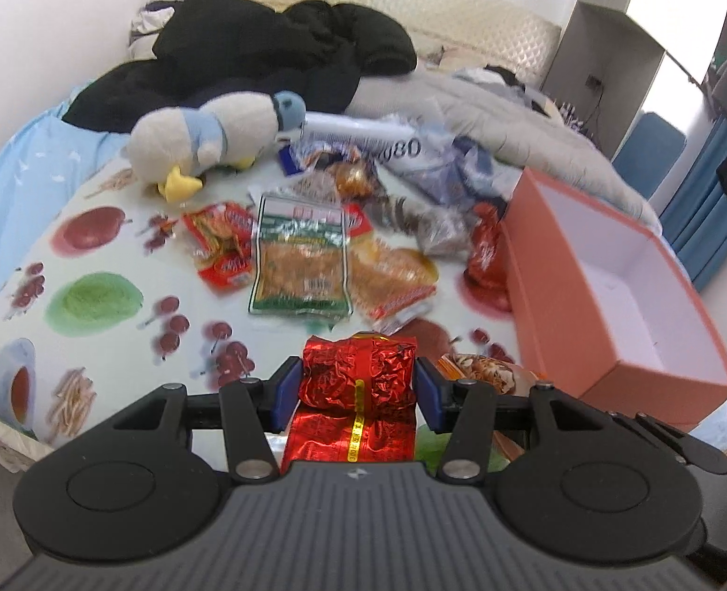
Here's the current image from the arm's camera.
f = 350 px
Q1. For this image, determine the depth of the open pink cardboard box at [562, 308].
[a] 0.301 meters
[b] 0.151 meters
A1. [a] 0.301 meters

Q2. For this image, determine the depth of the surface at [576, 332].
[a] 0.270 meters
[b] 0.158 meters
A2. [a] 0.270 meters

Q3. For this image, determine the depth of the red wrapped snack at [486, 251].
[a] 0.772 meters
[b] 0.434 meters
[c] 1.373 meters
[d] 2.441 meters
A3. [b] 0.434 meters

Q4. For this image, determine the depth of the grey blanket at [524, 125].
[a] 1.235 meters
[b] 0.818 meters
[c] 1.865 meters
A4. [b] 0.818 meters

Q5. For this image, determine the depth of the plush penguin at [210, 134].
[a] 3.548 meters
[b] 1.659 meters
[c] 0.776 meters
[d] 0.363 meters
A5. [d] 0.363 meters

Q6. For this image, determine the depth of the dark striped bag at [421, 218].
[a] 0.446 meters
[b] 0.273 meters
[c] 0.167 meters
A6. [a] 0.446 meters

